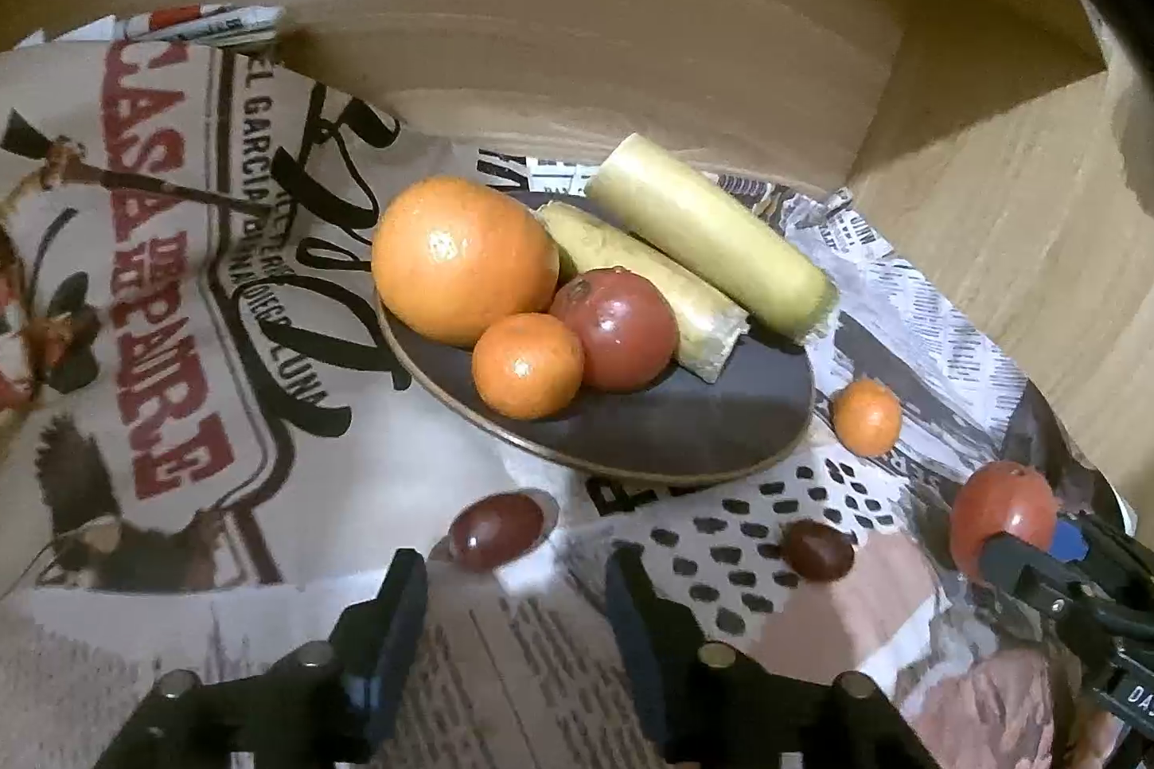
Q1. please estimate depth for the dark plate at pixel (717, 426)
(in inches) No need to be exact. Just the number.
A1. 7

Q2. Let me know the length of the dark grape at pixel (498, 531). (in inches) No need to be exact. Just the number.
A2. 1

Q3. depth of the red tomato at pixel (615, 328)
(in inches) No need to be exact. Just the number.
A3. 6

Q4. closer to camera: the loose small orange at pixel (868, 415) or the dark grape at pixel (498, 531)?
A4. dark grape

